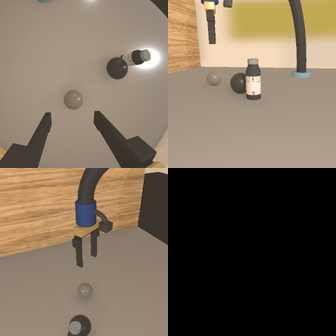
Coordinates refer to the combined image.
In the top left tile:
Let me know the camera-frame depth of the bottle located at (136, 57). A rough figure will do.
218 mm
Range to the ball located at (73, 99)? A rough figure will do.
231 mm
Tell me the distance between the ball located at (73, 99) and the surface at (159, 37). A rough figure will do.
517 mm
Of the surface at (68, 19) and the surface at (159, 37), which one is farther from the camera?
the surface at (159, 37)
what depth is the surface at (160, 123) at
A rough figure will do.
380 mm
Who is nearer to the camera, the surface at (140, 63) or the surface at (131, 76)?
the surface at (140, 63)
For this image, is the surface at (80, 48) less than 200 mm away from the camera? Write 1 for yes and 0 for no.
0
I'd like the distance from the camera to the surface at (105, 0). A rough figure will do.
276 mm
